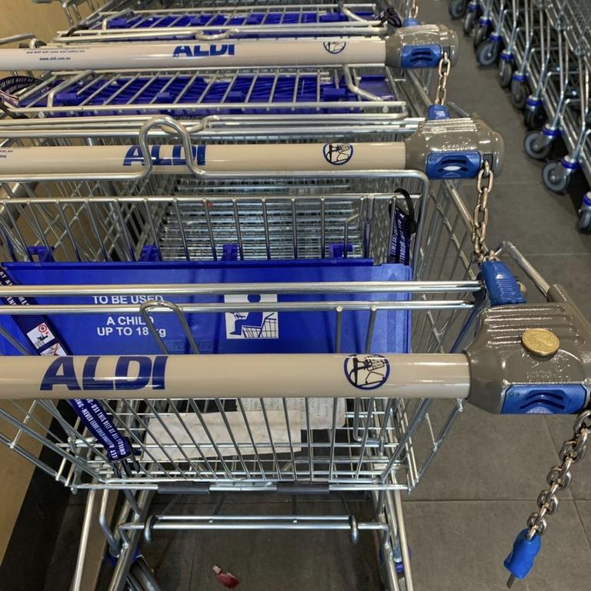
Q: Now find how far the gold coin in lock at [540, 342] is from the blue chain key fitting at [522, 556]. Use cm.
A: About 16.3 centimeters apart.
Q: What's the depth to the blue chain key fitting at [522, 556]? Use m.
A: Estimated at 0.518 meters.
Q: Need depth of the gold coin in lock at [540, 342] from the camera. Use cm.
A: 47.1 centimeters, roughly.
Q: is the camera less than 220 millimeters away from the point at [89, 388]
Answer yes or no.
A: no
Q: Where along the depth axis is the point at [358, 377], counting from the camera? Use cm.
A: About 48.0 centimeters.
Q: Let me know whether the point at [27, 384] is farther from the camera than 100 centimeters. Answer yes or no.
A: no
